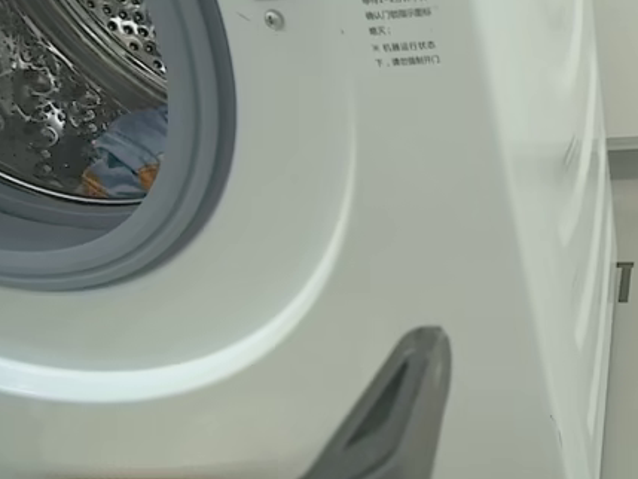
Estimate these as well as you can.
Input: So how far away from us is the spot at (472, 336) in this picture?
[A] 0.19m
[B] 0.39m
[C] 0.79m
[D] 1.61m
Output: B
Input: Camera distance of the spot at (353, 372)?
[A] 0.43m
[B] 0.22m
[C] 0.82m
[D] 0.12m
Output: A
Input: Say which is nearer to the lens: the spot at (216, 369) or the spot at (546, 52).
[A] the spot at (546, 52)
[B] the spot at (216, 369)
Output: A
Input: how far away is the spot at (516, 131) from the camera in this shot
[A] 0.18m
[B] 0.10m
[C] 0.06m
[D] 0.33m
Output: D
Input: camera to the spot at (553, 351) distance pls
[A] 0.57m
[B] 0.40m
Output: B
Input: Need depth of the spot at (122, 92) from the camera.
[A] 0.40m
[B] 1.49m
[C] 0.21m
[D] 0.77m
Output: D
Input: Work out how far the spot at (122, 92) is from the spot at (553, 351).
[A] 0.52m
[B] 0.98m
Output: A
